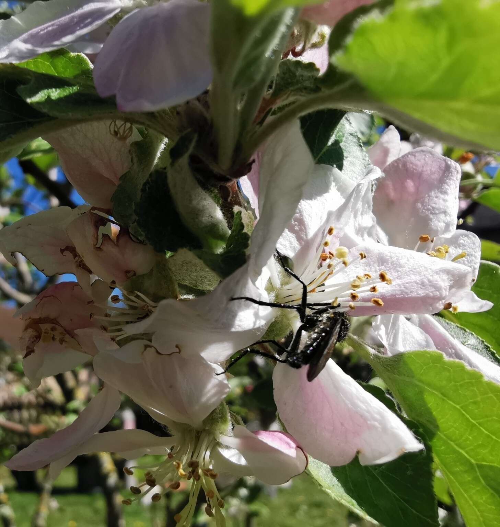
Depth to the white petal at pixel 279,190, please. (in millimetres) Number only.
108
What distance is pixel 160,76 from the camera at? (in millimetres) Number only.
98
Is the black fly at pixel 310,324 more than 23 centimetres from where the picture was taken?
no
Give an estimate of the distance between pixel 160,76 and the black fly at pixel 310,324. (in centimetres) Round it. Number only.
5
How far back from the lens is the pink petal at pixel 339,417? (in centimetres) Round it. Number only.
12
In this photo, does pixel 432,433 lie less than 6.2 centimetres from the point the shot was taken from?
no
